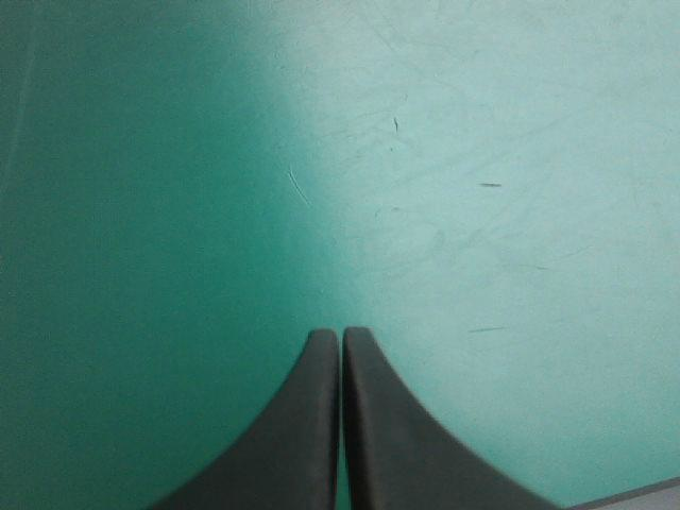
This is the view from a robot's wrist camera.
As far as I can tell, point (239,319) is 222 mm from the camera.
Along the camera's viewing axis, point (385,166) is 235 mm out.
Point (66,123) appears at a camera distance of 257 mm.
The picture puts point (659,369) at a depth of 201 mm.
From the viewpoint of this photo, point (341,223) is 230 mm away.
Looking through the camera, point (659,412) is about 197 mm away.
